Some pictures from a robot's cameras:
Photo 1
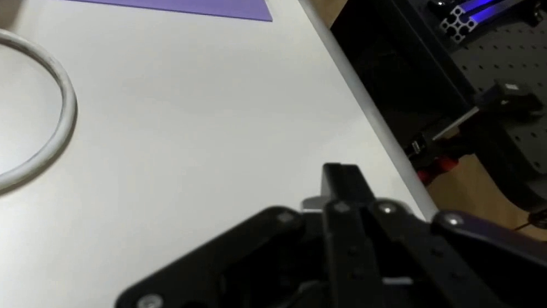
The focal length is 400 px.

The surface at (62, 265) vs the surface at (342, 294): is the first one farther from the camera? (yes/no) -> yes
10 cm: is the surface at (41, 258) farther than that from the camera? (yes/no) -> yes
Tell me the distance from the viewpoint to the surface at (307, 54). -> about 42.8 cm
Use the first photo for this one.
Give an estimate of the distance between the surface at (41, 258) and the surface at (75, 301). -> about 3.2 cm
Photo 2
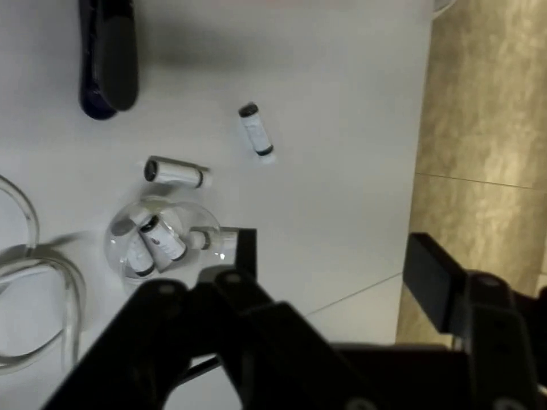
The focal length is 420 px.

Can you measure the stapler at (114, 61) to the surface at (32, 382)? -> about 32.3 cm
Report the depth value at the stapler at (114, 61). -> about 36.0 cm
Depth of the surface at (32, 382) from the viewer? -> about 41.0 cm
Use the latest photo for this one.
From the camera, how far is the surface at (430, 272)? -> about 14.7 cm
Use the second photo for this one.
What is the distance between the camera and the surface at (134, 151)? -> about 44.4 cm
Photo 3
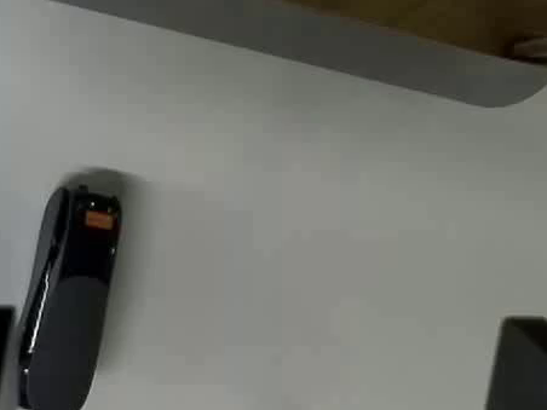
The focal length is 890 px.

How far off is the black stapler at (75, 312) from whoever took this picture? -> about 45.1 cm
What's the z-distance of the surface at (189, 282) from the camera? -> about 53.6 cm
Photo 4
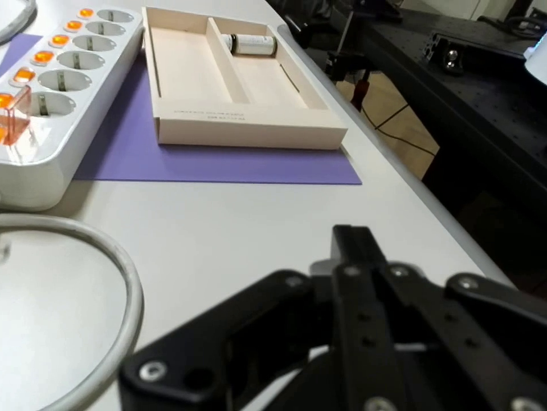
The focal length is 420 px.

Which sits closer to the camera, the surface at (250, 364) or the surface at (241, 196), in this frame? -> the surface at (250, 364)
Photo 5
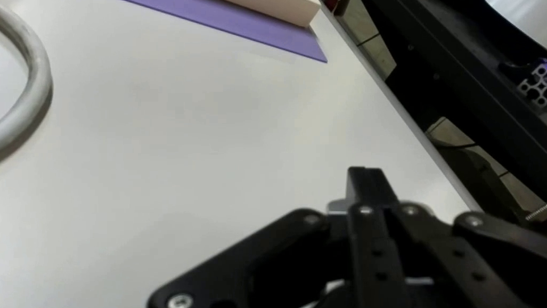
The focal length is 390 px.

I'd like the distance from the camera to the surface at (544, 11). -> about 42.8 cm
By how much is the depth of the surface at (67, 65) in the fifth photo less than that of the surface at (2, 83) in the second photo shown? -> 15.1 cm
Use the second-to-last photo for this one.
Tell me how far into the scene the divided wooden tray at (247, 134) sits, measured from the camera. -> about 37.9 cm
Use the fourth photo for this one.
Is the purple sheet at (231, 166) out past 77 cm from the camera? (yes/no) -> no
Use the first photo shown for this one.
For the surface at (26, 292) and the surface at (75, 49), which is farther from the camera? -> the surface at (75, 49)
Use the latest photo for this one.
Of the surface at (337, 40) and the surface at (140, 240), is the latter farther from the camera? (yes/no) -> no
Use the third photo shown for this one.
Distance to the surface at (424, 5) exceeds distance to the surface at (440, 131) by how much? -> about 84.1 cm
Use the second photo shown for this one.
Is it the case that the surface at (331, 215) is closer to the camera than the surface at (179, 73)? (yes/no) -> no
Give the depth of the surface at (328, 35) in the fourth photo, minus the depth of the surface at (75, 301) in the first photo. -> 51.7 cm
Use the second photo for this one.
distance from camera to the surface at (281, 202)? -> about 60.8 cm
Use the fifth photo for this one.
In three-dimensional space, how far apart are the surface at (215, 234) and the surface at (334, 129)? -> about 13.5 cm
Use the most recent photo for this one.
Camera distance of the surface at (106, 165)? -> about 17.0 cm
